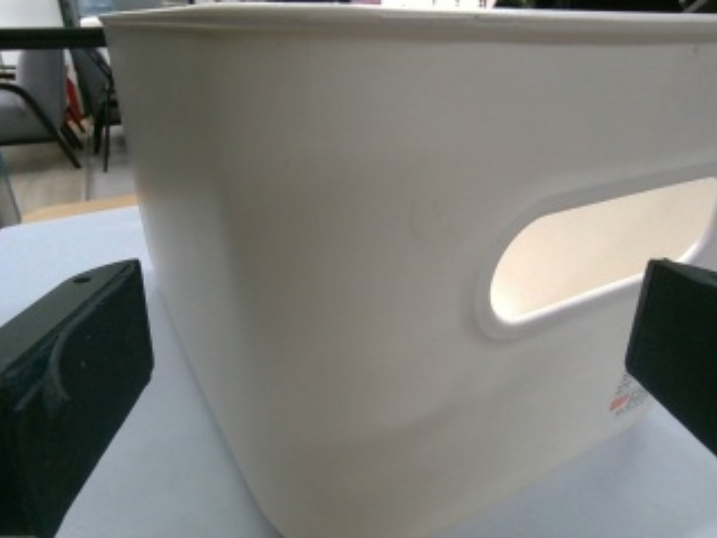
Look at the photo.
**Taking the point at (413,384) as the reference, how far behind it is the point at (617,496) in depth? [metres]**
About 0.067 m.

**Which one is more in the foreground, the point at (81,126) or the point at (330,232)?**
The point at (330,232).

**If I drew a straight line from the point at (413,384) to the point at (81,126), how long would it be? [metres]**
About 3.729 m.

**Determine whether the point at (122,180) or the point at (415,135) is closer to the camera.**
The point at (415,135).

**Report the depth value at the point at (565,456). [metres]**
About 0.194 m.

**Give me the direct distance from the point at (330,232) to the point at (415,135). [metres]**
About 0.023 m.

